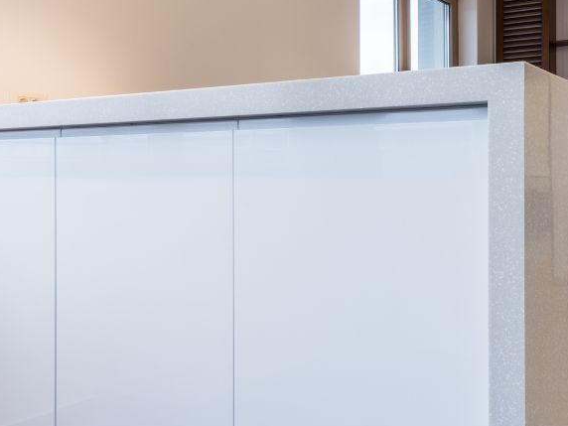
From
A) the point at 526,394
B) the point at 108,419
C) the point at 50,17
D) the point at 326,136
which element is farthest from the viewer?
the point at 50,17

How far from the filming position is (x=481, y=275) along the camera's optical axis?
1.09 meters

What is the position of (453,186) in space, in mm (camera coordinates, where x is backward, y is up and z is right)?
(-1114, 40, 252)

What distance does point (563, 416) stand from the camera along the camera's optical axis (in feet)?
4.00

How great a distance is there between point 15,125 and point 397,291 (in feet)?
3.34

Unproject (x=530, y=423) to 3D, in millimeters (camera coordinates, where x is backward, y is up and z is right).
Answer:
(-1061, -295, 348)

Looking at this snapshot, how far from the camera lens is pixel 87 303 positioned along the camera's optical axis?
1618mm

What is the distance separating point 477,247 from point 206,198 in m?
0.54

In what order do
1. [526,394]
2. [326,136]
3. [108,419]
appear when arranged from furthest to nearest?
1. [108,419]
2. [326,136]
3. [526,394]

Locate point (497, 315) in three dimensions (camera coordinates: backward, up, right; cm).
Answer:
(-106, -14, 30)

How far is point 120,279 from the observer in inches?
61.6

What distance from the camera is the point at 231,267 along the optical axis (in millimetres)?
1388

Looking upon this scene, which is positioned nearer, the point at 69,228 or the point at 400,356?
the point at 400,356

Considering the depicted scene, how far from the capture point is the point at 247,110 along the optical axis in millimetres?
1321

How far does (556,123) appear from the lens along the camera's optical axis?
3.89 feet

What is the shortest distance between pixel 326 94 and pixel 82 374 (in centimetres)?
84

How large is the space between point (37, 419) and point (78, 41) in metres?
1.26

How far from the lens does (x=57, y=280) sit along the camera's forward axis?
1.68 meters

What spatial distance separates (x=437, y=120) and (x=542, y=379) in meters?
0.41

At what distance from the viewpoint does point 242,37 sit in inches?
128

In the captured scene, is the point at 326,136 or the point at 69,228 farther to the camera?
the point at 69,228

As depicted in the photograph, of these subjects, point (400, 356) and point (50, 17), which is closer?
point (400, 356)

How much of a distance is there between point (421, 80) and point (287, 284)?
42cm
